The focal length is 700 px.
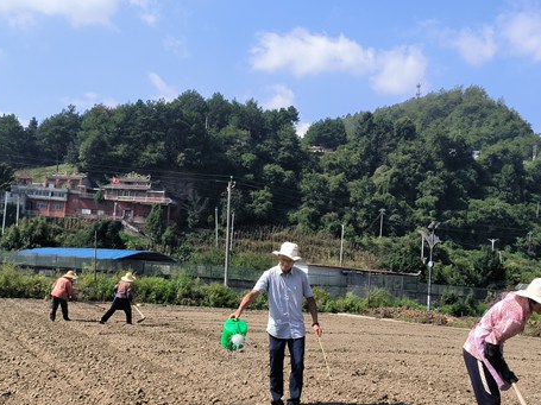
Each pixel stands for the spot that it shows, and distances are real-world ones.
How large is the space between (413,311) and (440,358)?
62.5ft

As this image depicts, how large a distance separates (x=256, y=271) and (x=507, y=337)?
145 ft

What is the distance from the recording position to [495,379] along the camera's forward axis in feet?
17.2

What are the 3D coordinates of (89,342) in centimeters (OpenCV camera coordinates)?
(-318, 250, 1246)

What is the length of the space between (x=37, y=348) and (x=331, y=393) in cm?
575

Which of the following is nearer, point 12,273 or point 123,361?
point 123,361

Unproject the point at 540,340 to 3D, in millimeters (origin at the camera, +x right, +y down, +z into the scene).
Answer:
(9198, 4694, 22758)

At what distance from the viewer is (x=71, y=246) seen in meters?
71.6

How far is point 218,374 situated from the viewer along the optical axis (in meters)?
9.20

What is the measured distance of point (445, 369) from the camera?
10995 millimetres

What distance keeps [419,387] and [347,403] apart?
1.84m

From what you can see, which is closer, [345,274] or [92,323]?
[92,323]

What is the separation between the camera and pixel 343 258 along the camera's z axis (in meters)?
77.6

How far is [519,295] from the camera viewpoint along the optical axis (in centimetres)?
539

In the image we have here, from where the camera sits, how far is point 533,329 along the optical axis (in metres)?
25.4

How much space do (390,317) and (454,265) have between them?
108 ft

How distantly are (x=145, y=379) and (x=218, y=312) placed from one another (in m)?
17.9

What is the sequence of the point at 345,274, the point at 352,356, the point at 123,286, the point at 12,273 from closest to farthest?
the point at 352,356, the point at 123,286, the point at 12,273, the point at 345,274

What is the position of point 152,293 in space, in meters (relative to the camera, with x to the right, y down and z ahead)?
(-5.19, 4.10, 31.18)

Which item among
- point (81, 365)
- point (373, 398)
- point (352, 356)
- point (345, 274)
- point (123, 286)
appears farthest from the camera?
point (345, 274)

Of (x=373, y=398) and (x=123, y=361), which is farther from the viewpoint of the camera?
(x=123, y=361)

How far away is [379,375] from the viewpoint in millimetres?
9856

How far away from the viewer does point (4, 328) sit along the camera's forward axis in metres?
14.8
